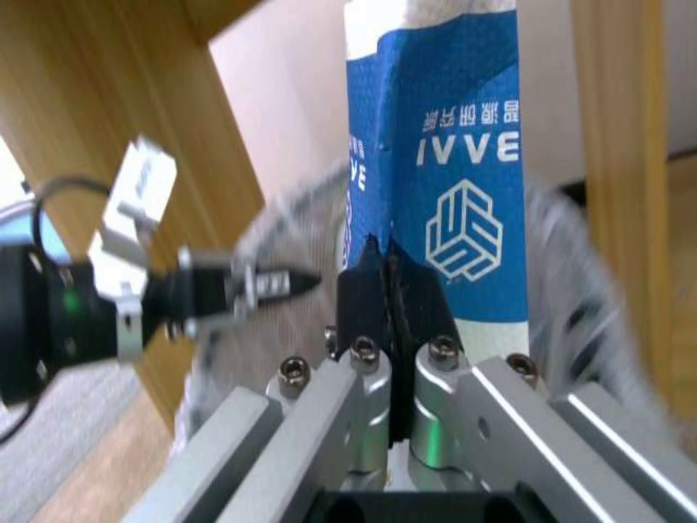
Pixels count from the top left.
Query: The surface at (119,86) is how far from the camera? (in cm) Answer in JSON.
Result: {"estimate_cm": 52.2}
Query: The surface at (290,332) is how far from the camera? (in cm) Answer in JSON.
Result: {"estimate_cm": 26.0}
Query: The surface at (128,123) is how far from the camera? (in cm) Answer in JSON.
Result: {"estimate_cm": 53.1}
Query: The surface at (518,220) is how far from the camera? (in cm) Answer in JSON.
Result: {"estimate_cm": 12.6}
